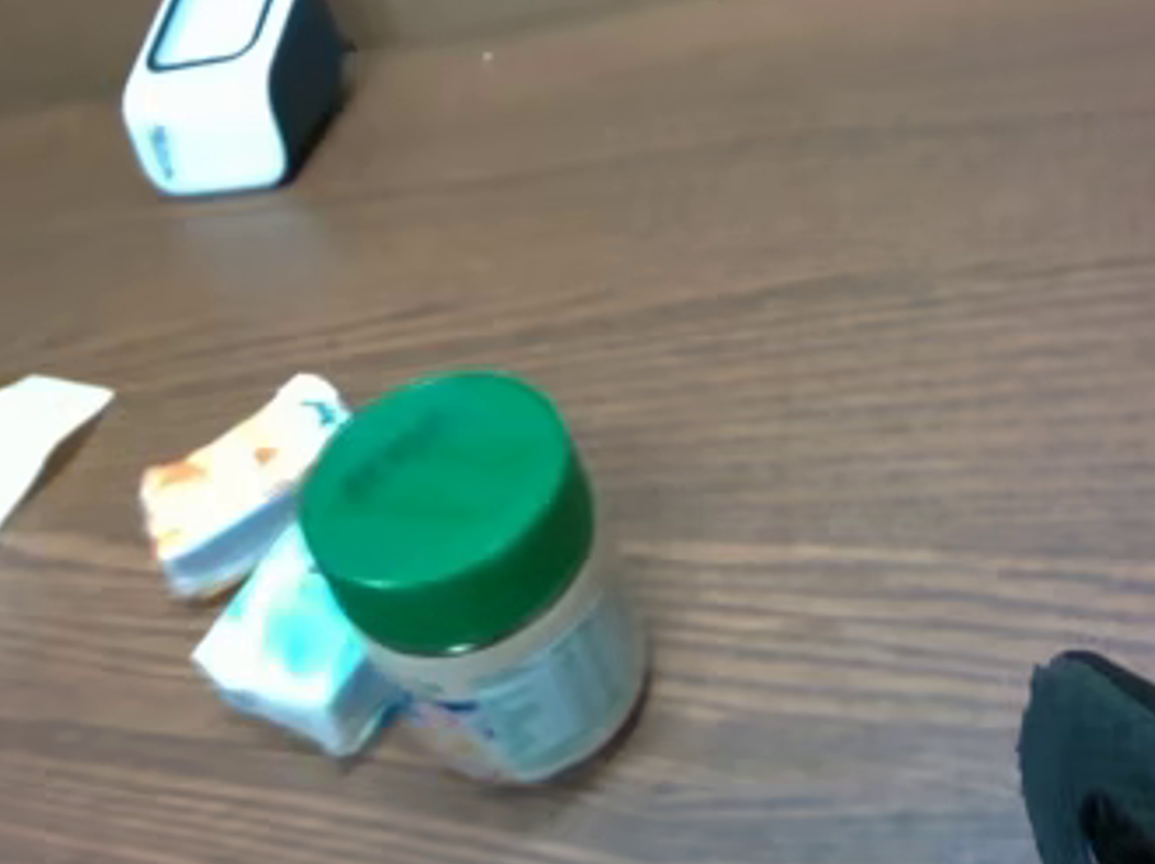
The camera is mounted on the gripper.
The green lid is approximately 2.3 inches in width.
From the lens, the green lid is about 9.9 inches away.
